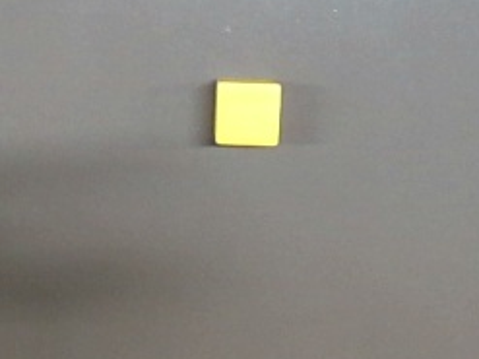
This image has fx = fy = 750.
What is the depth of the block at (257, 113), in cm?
60.7
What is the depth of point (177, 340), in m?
0.682
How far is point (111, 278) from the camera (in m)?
0.671
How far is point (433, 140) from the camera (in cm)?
64.7
